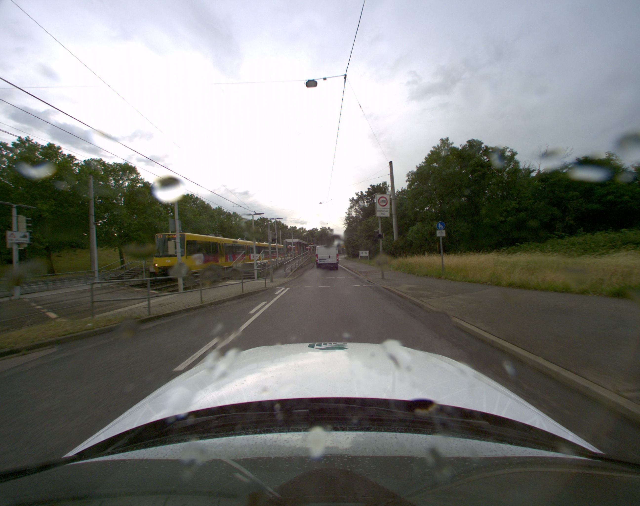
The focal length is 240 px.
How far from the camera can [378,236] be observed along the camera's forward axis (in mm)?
32313

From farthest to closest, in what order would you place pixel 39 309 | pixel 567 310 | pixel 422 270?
pixel 422 270
pixel 39 309
pixel 567 310

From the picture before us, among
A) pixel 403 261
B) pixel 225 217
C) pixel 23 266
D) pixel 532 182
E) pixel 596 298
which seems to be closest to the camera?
pixel 596 298

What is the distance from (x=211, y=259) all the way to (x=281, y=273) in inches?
328

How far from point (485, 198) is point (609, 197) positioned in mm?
7729

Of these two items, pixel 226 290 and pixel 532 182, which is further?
pixel 532 182

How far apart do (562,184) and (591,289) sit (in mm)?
18863

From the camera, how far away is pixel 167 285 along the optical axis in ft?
44.1

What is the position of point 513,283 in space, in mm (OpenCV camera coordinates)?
(6733, 1105, 8531)

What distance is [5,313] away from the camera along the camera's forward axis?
7414 millimetres

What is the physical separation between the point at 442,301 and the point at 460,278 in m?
5.23

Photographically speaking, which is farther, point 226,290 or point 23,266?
point 23,266

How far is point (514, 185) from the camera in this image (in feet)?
67.8

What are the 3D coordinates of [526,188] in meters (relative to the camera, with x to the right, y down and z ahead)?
(17.77, -5.46, 21.03)

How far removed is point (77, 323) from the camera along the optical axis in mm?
5047

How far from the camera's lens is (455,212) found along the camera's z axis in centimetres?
2757

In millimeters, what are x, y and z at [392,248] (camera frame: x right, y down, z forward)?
(7977, -300, 28093)

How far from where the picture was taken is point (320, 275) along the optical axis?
52.7 ft

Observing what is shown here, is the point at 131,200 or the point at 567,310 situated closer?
the point at 567,310

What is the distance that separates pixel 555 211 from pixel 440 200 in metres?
9.45

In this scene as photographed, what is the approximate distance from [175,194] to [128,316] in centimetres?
609

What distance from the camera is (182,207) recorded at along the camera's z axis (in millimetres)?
48459

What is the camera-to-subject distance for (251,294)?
879cm
